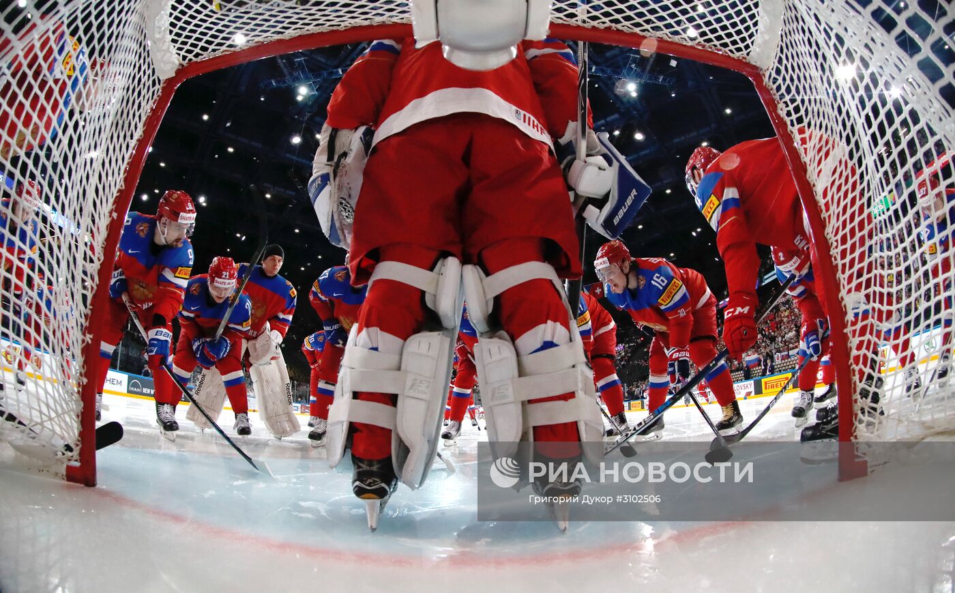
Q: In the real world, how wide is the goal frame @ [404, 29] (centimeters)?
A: 203.0 centimeters
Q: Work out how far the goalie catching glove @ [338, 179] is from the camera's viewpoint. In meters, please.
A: The depth is 1.747 meters.
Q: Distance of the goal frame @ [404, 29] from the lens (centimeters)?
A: The depth is 194.5 centimeters.
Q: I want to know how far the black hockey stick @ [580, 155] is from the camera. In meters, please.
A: I'd say 1.786 meters.
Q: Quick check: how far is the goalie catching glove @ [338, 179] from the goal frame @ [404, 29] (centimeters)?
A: That's roughly 54.2 centimeters.
